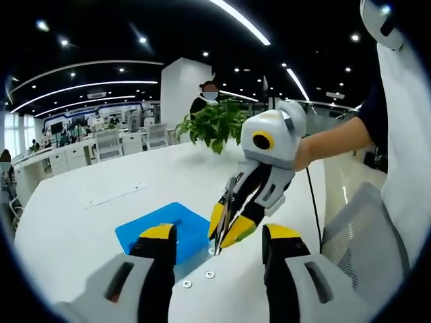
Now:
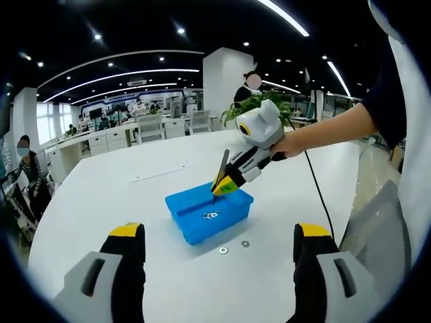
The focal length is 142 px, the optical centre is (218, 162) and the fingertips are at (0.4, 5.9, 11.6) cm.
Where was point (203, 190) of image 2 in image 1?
[158, 216]
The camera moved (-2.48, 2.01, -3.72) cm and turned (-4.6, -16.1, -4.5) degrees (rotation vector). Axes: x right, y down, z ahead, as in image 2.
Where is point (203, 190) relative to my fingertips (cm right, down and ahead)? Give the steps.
In image 1: (158, 216)
Lens distortion: too large to triangulate
Estimated depth ≈ 35.7 cm
Right of the camera ≈ -3.9 cm
Down from the camera ≈ 7.3 cm
From the fingertips = (right, down, depth) − fingertips = (-3.9, 7.3, 35.7) − (0.4, 5.9, 11.6) = (-4.3, 1.4, 24.1) cm
Between the fingers? no
